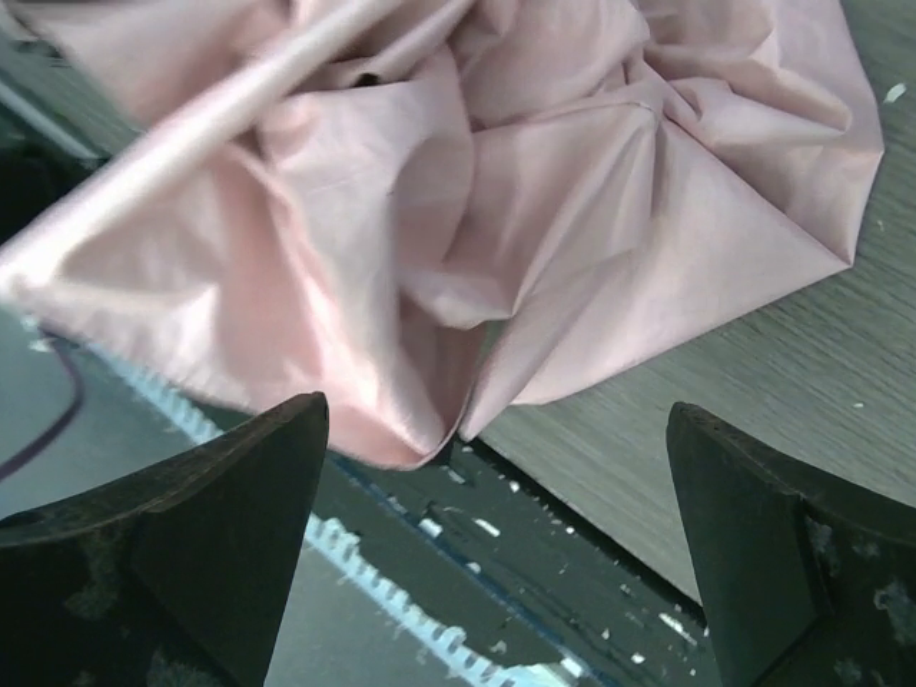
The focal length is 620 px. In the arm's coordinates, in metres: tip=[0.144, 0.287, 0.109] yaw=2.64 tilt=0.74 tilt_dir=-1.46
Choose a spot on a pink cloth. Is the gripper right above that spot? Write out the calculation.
Pink cloth: at (587, 182)
Spot straight below the gripper: (592, 343)
Error right in the image ≈ 0.006 m
Error up in the image ≈ 0.053 m
Image right, in the arm's axes = (cos(yaw), sin(yaw)) = (cos(2.64), sin(2.64)) = (-0.877, 0.481)
Image up, in the arm's axes = (-sin(yaw), cos(yaw)) = (-0.481, -0.877)
Move = error right × image right + error up × image up = 0.006 × (-0.877, 0.481) + 0.053 × (-0.481, -0.877) = (-0.031, -0.044) m
Target = tip + move = (0.144, 0.287) + (-0.031, -0.044) = (0.113, 0.243) m
Distance to move = √((-0.031)² + (-0.044)²) = 0.054 m
Lined up (within 0.02 m)? 0.054 ≥ 0.02, so no
